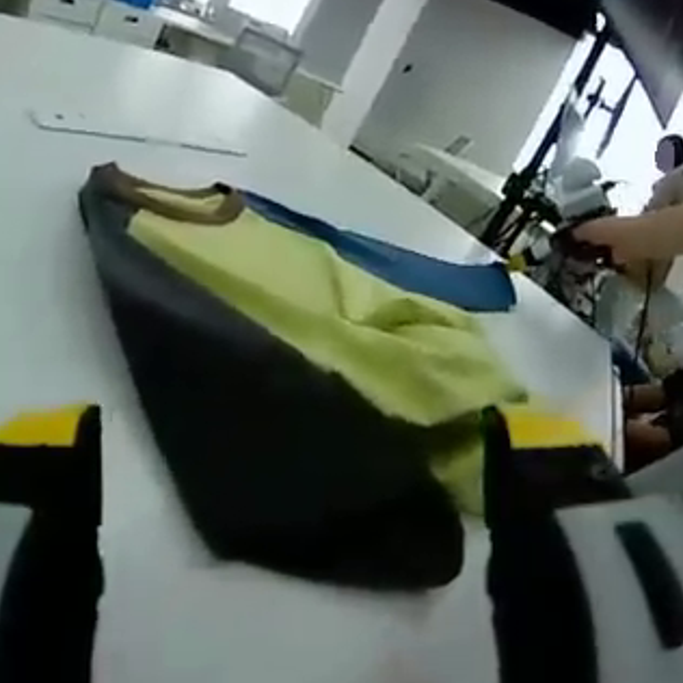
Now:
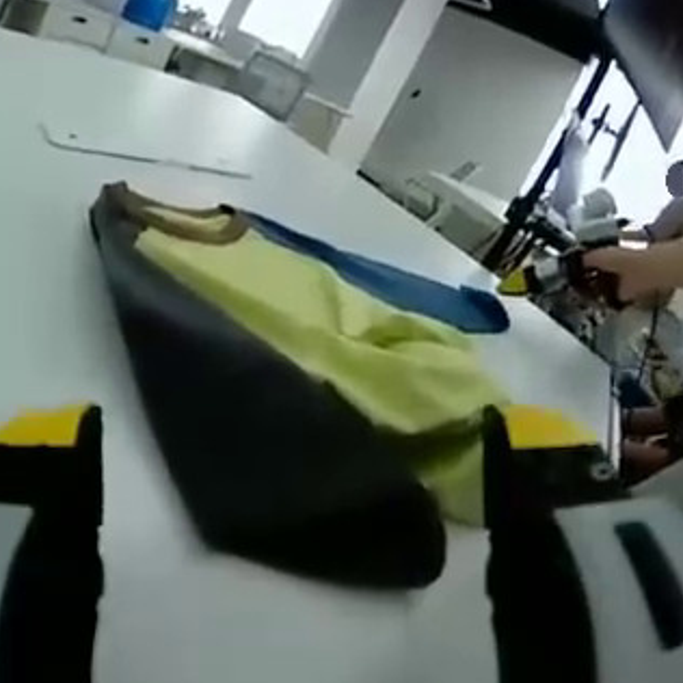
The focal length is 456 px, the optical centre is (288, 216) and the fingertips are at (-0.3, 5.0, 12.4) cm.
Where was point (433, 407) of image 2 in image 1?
[445, 396]
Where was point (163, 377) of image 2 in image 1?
[160, 371]
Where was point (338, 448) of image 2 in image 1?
[347, 443]
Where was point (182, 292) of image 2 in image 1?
[177, 279]
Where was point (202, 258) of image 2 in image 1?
[196, 241]
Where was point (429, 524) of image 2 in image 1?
[449, 521]
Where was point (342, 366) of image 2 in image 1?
[349, 354]
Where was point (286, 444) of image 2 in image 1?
[291, 441]
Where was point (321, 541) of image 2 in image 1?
[331, 544]
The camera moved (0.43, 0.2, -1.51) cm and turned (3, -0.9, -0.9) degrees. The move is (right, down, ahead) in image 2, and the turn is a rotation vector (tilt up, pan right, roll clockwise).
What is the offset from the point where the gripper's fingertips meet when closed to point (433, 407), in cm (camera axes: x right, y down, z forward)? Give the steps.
Same point in image 1: (445, 396)
Lens distortion: large, but it mostly cancels out here
Without the rotation = (445, 396) rotated by (-3, 0.9, 0.9) degrees = (454, 428)
Shift in x = 454 − 433 = 21 px
Pixels from centre = 454 − 288 = 166 px
Depth = (focal length × move right − pixels from centre × move ahead) / shift = (456 × 0.43 − 166 × (-1.51)) / 21 = (196.08 − (-250.66)) / 21 = 446.74 / 21 = 21.3 cm
Right of the camera ≈ 7.5 cm
Down from the camera ≈ 9.9 cm
Offset = (right, down, depth) − fingertips = (7.5, 9.9, 21.3) − (-0.3, 5.0, 12.4) = (7.8, 4.9, 8.9) cm
Would closing now pinch that exact spot? no
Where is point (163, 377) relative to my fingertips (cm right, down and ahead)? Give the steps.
Same point in image 1: (160, 371)
Lens distortion: large, but it mostly cancels out here
Without the rotation = (160, 371) rotated by (-3, 0.9, 0.9) degrees = (163, 395)
Shift in y = 395 − 377 = 18 px
Pixels from centre = 395 − 216 = 179 px
Depth = (focal length × move down − pixels from centre × move ahead) / shift = (456 × 0.2 − 179 × (-1.51)) / 18 = (91.2 − (-270.29)) / 18 = 361.49 / 18 = 20.1 cm
Right of the camera ≈ -5.9 cm
Down from the camera ≈ 7.6 cm
Offset = (right, down, depth) − fingertips = (-5.9, 7.6, 20.1) − (-0.3, 5.0, 12.4) = (-5.6, 2.6, 7.7) cm
Would closing now pinch that exact spot? no
